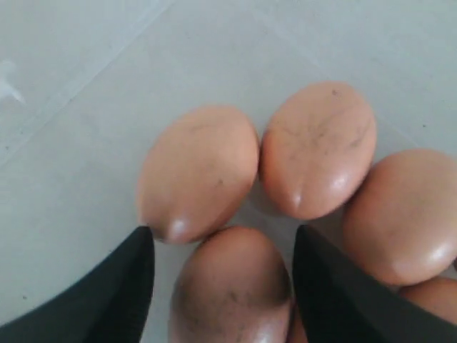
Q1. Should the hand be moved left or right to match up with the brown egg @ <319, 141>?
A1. Right.

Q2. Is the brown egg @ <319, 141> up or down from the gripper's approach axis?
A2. Up.

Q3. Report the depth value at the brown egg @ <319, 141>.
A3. 12.5cm.

